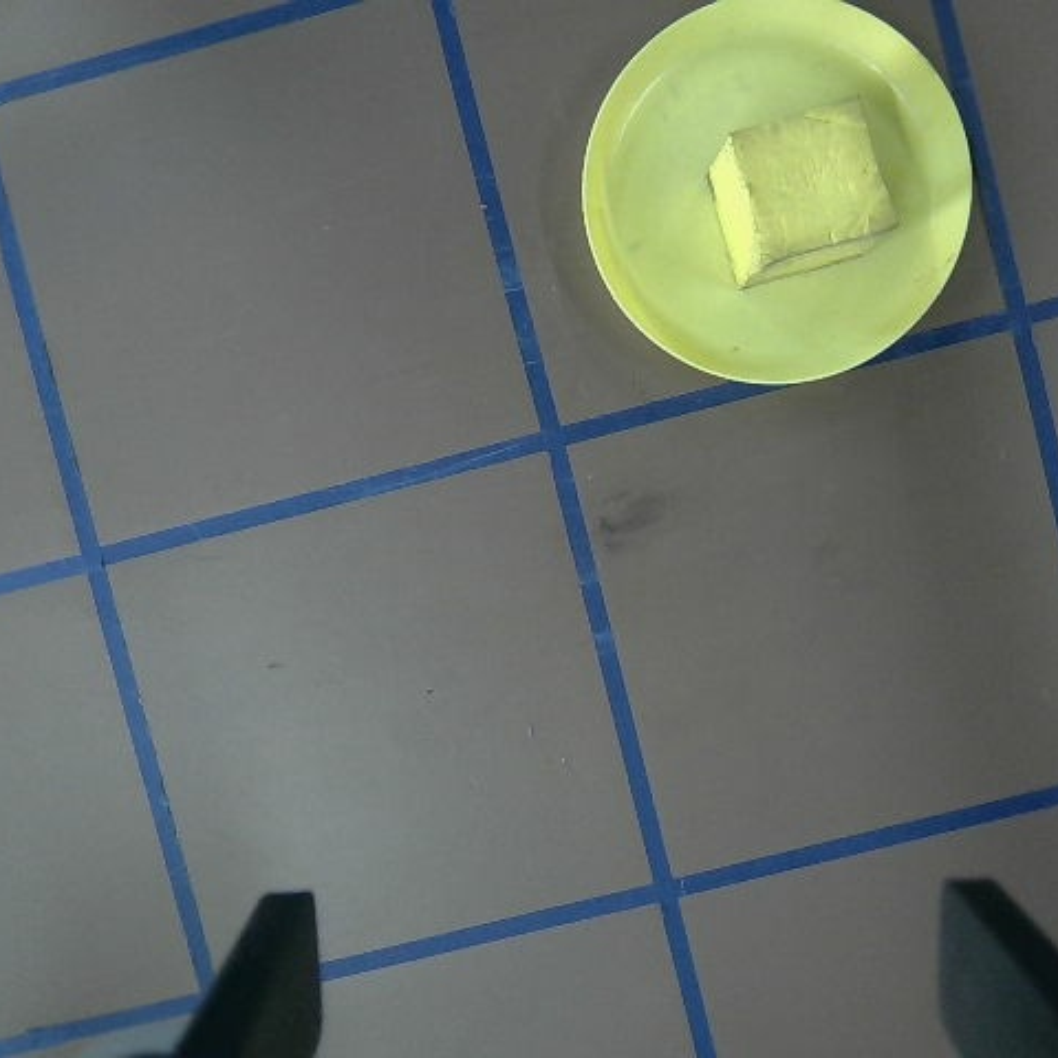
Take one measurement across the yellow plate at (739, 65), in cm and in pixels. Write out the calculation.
Actual size ≈ 18.4 cm
Opposite edges: (583, 191), (970, 191)
Apparent size = 970 - 583 = 387 px
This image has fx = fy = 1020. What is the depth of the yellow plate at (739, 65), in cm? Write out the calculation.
Depth = focal length * actual size / apparent size = 1020 * 18.4 / 387 = 48.5 cm
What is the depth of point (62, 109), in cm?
50.7
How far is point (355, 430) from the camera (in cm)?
51.2
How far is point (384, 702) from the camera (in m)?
0.520
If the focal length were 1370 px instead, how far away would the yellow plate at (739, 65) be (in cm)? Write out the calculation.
Depth = focal length * actual size / apparent size = 1370 * 18.4 / 387 = 65.1 cm
